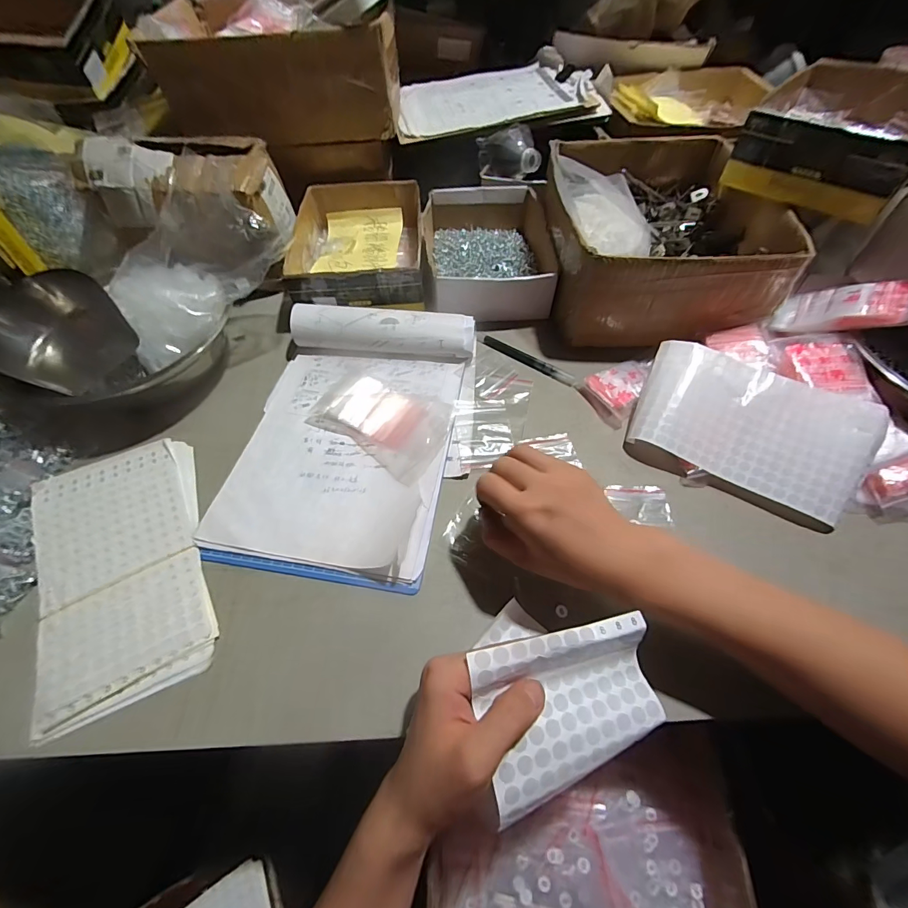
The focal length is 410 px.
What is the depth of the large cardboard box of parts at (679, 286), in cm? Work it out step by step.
Opposite edges: (553, 244), (813, 244)
True span: about 35.2 cm
Apparent span = 813 - 553 = 260 px
Distance = focal length * true span / apparent span = 410 * 35.2 / 260 = 55.5 cm
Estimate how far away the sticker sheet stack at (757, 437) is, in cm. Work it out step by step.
Opposite edges: (643, 384), (866, 474)
True span: about 24.3 cm
Apparent span = sqrt((866 - 643)^2 + (474 - 384)^2) = 240 px
Distance = focal length * true span / apparent span = 410 * 24.3 / 240 = 41.5 cm
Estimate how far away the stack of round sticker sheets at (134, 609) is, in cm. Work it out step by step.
Opposite edges: (186, 444), (33, 743)
True span: about 30.1 cm
Apparent span = sqrt((186 - 33)^2 + (743 - 444)^2) = 336 px
Distance = focal length * true span / apparent span = 410 * 30.1 / 336 = 36.7 cm
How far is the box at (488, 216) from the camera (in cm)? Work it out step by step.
Opposite edges: (489, 186), (489, 324)
True span: about 19.9 cm
Apparent span = 324 - 186 = 138 px
Distance = focal length * true span / apparent span = 410 * 19.9 / 138 = 59.1 cm
